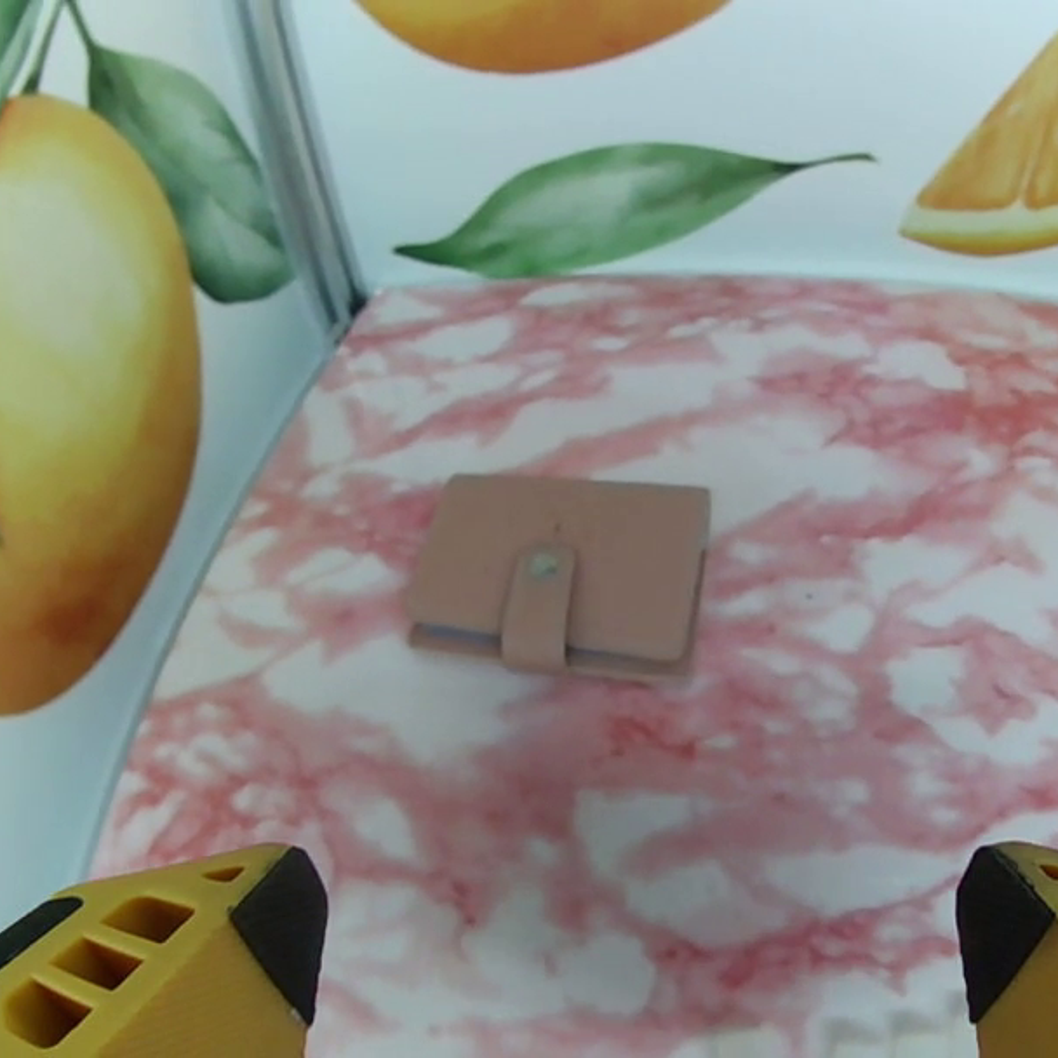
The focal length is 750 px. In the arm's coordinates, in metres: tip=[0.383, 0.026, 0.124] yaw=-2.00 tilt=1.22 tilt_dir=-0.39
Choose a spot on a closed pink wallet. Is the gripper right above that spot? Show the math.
Closed pink wallet: pixel (561, 575)
Where the gripper would land: (685, 994)
Gap right in the image ≈ -0.037 m
Gap up in the image ≈ 0.137 m
Image right, in the arm's axes = (cos(yaw), sin(yaw)) = (cos(-2.00), sin(-2.00)) = (-0.416, -0.909)
Image up, in the arm's axes = (-sin(yaw), cos(yaw)) = (0.909, -0.416)
Move = gap right × image right + gap up × image up = -0.037 × (-0.416, -0.909) + 0.137 × (0.909, -0.416) = (0.140, -0.023) m
New position = tip + move = (0.383, 0.026) + (0.140, -0.023) = (0.523, 0.003) m
Distance to move = √(0.140² + (-0.023)²) = 0.142 m
Lined up (within 0.02 m)? 0.142 ≥ 0.02, so no
